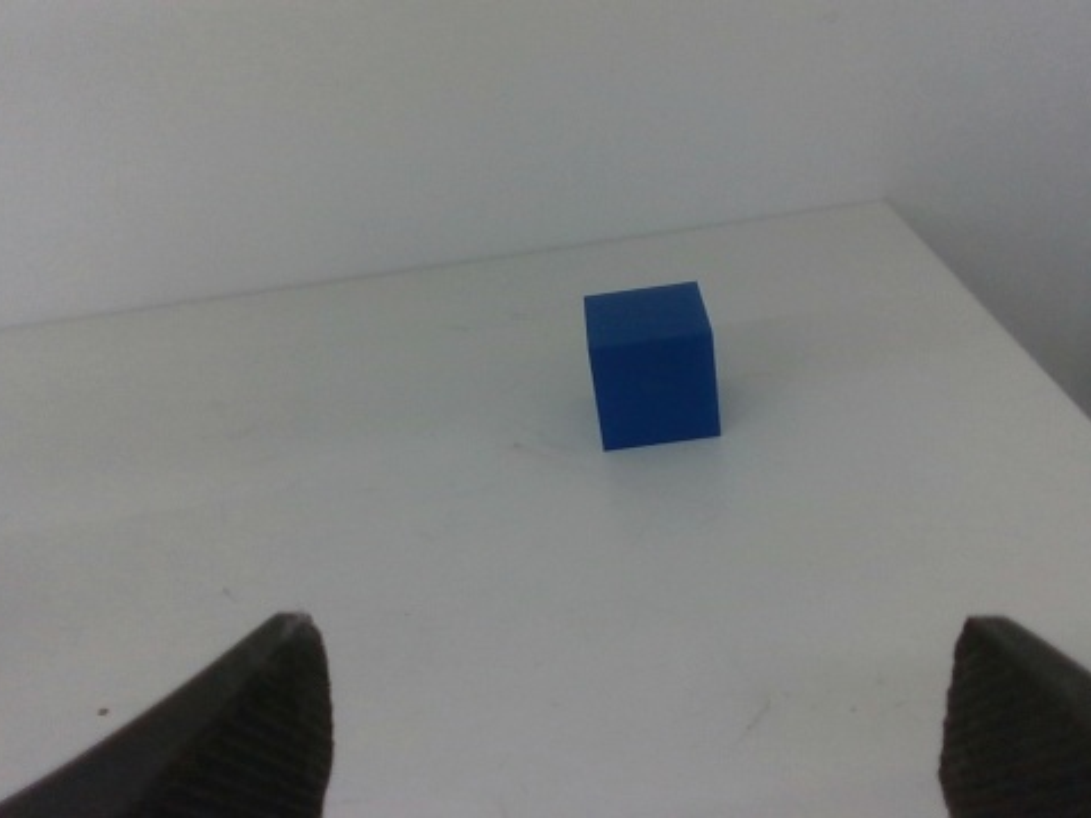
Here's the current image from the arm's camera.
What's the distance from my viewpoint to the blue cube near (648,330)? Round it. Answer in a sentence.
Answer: Measured from the camera, the blue cube near (648,330) is 0.42 m away.
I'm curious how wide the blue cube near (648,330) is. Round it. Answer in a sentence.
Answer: In reality, the blue cube near (648,330) is 0.05 m wide.
